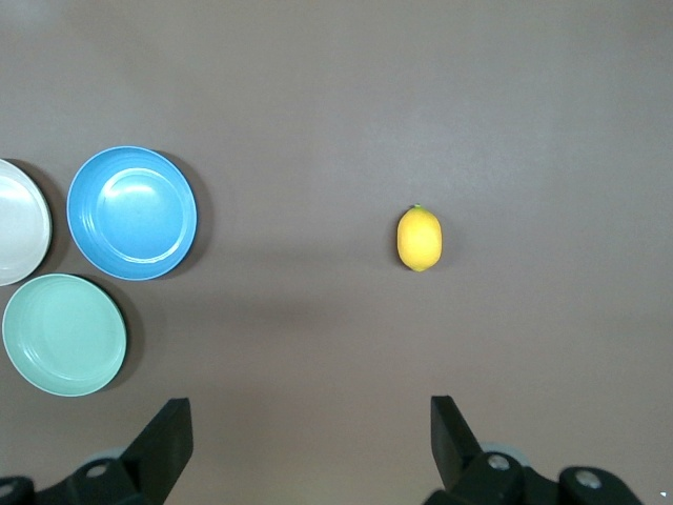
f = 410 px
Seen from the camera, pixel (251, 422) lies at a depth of 650 mm.
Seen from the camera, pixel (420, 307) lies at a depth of 609 mm.
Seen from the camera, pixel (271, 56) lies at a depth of 575 mm.
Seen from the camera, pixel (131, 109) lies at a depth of 598 mm.
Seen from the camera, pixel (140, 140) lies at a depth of 603 mm.
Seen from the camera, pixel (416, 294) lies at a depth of 606 mm.
